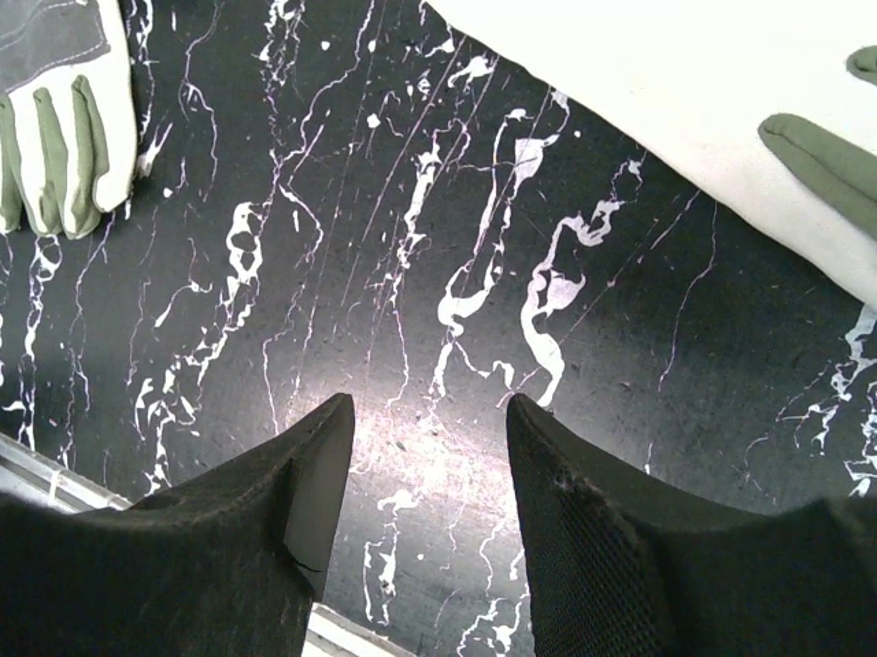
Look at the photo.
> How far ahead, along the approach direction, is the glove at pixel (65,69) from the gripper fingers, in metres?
Around 0.245 metres to go.
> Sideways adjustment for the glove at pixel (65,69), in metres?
It comes to 0.222 metres to the left.
